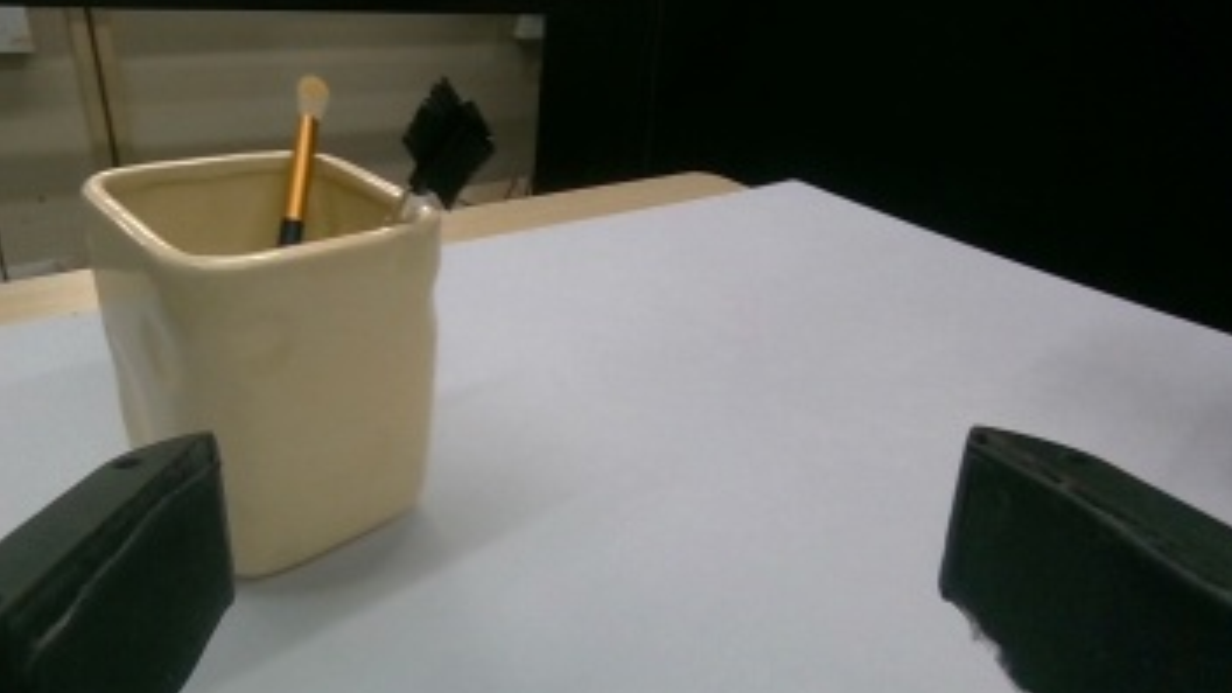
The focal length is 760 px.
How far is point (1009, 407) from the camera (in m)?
0.386
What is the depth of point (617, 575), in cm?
26.0
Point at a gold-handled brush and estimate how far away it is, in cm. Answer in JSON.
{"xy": [313, 92], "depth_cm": 25.2}
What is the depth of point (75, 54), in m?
1.204
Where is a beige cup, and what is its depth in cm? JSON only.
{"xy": [271, 341], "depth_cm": 19.3}
